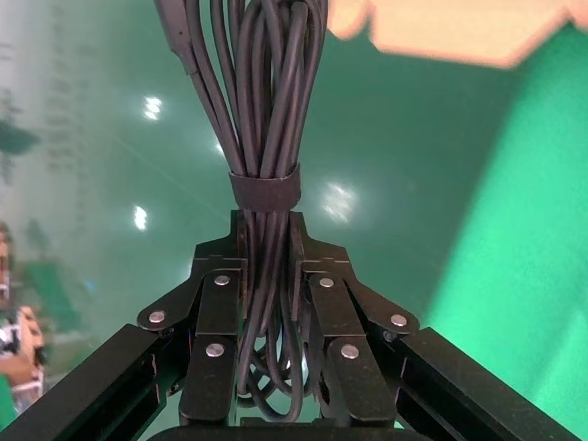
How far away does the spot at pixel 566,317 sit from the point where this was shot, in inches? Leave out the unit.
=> 12.8
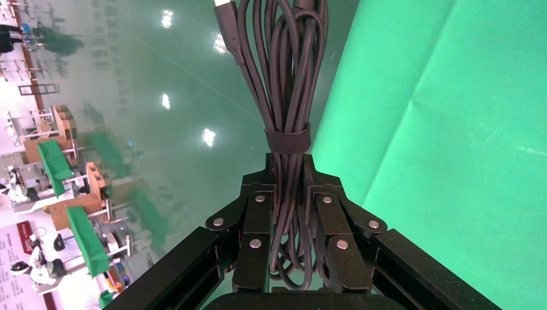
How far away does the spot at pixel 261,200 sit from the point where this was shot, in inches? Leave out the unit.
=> 4.8
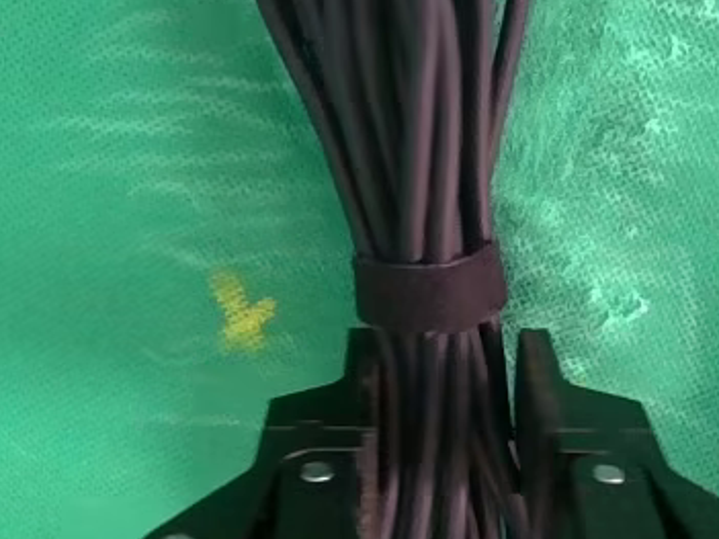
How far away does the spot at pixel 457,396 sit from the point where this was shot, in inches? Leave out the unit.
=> 5.5
